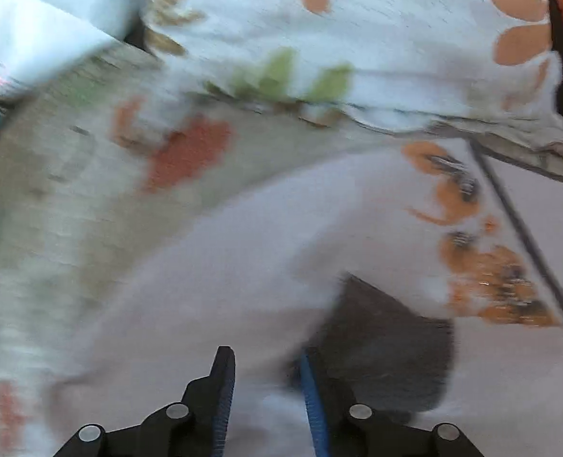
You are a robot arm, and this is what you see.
**Compute the depth of the spot at (x=163, y=123) in camera coordinates. Use centimetres. Just the number.**
24.5

**Say the depth of the spot at (x=314, y=223). Use centimetres. Just the number.**
18.0

**Give the depth of the spot at (x=178, y=34) relative to the camera. Use centimetres. Just the number.**
20.6

